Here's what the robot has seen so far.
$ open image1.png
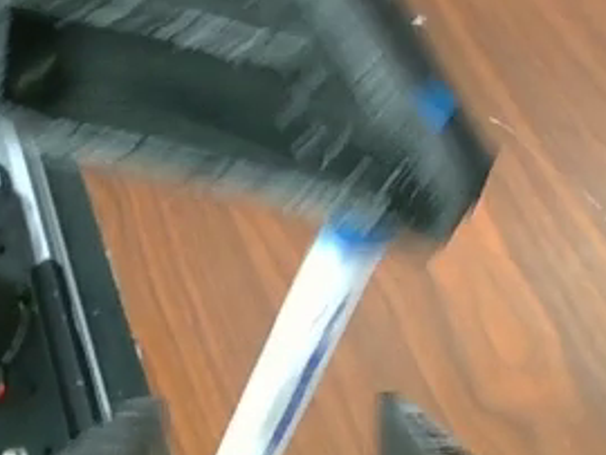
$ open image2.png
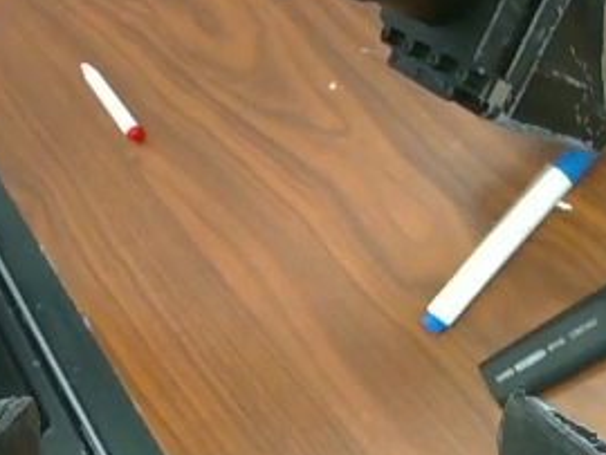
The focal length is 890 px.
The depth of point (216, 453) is 0.433 metres.
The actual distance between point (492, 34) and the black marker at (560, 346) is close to 0.136 metres.
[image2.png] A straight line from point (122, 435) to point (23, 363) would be 0.086 metres long.
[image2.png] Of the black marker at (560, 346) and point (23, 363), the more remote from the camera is point (23, 363).
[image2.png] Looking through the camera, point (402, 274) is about 0.433 metres away.
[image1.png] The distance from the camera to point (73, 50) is 0.142 metres.
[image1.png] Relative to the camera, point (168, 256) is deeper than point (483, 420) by 0.112 metres.
